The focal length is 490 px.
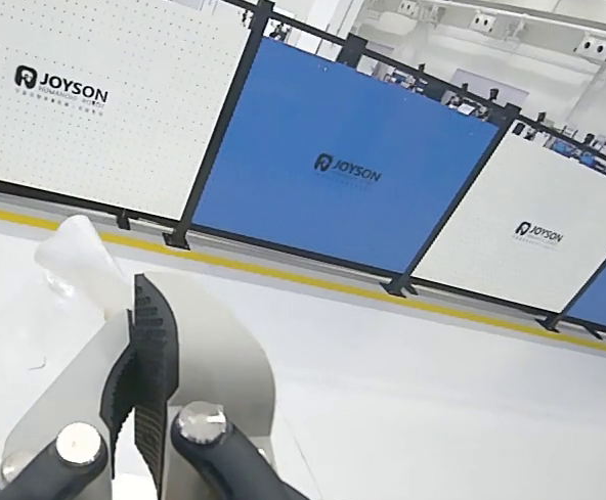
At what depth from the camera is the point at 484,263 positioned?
3297 mm

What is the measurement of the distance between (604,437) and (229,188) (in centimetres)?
216.1

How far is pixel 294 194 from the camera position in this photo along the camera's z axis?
103.94 inches

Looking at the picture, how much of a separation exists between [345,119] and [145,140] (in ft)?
3.146

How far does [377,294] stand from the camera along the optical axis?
9.773 feet

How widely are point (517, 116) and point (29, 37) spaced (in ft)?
7.781

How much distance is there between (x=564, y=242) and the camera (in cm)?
340.8

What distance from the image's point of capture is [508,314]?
12.114ft

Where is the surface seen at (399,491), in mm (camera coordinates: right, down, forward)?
(308, 799, 1684)

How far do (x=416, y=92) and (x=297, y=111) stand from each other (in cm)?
58.6

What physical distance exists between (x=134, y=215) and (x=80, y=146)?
43.5cm

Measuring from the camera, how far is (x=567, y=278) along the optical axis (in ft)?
11.744

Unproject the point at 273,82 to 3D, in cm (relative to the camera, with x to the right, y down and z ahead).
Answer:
(-13.1, -71.9, 231.1)

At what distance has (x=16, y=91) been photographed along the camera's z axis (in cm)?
187.1

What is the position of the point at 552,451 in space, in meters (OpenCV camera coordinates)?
(1.046, 0.881, 2.377)

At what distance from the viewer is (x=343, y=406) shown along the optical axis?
193.4 cm

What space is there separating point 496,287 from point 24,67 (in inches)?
115.86

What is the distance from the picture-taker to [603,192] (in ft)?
10.822

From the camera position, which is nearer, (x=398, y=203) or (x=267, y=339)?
(x=267, y=339)

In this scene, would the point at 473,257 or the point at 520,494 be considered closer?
the point at 520,494

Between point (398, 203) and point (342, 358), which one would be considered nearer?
point (342, 358)

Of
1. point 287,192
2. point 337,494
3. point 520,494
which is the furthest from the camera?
point 287,192

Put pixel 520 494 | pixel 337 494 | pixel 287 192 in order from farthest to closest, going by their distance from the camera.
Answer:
pixel 287 192
pixel 520 494
pixel 337 494
